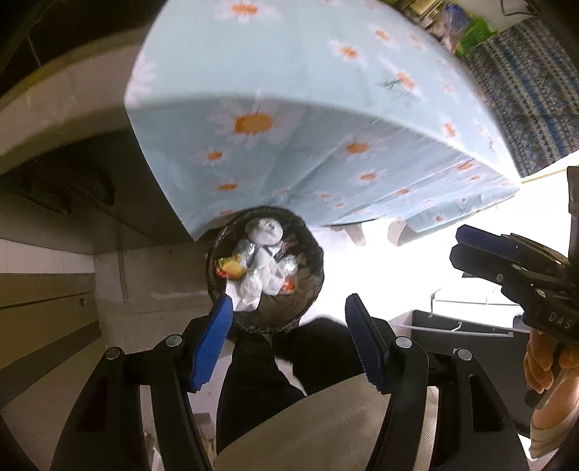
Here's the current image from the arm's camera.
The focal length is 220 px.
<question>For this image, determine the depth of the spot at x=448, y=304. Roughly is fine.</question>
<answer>Maybe 119 centimeters.</answer>
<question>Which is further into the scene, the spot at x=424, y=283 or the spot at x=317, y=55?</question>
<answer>The spot at x=424, y=283 lies farther out.</answer>
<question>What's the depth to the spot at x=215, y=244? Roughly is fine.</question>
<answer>40 centimeters, roughly.</answer>
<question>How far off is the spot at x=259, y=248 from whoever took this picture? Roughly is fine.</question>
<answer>Somewhere near 49 centimeters.</answer>
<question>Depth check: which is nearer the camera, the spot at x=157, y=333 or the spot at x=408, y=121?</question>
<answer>It looks like the spot at x=408, y=121 is nearer.</answer>
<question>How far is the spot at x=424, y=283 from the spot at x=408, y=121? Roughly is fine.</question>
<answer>It's about 151 centimeters.</answer>
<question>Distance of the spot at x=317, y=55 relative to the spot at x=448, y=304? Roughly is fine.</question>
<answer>My estimate is 159 centimeters.</answer>
